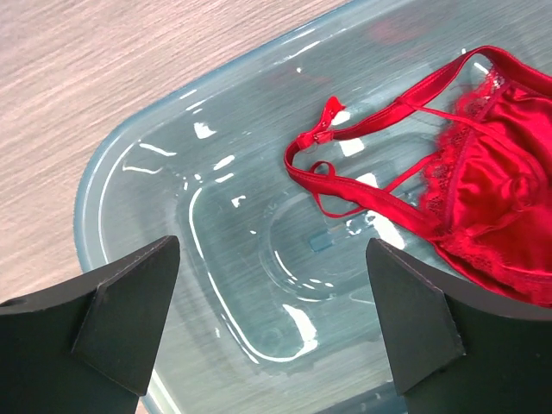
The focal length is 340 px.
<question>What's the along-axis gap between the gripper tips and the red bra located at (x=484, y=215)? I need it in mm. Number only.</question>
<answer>69</answer>
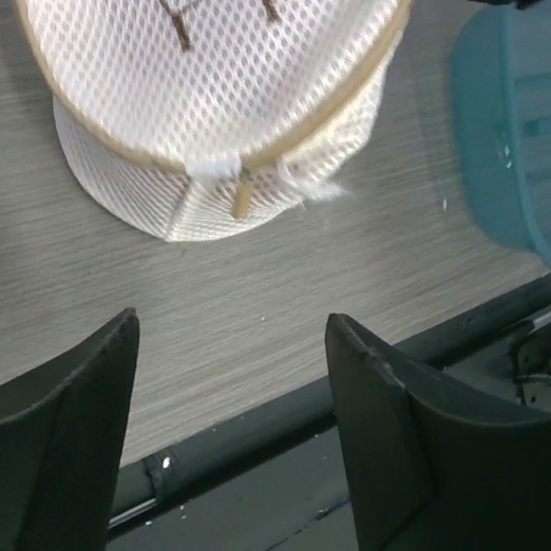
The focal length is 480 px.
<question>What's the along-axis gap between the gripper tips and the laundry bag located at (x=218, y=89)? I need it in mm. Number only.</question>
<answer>102</answer>
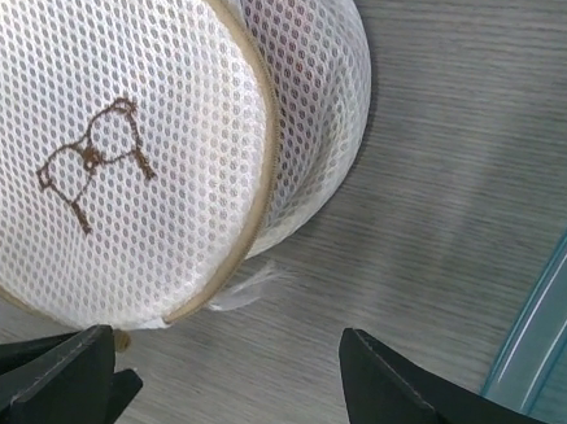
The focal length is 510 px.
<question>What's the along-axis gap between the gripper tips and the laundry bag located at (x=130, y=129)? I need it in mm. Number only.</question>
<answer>83</answer>
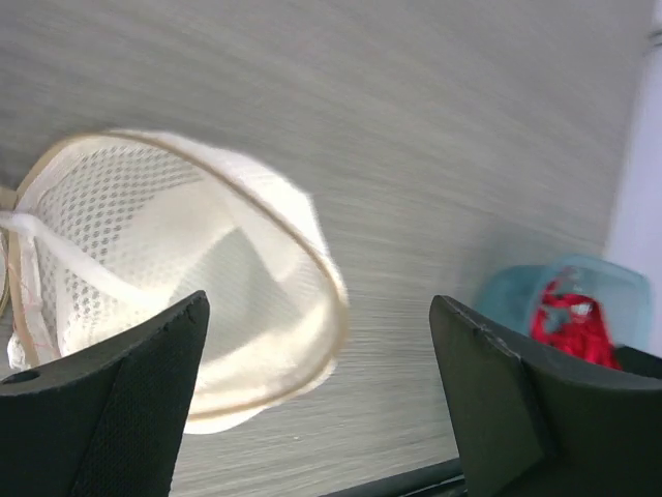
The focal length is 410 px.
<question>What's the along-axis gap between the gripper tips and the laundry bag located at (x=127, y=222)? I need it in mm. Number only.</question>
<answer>77</answer>
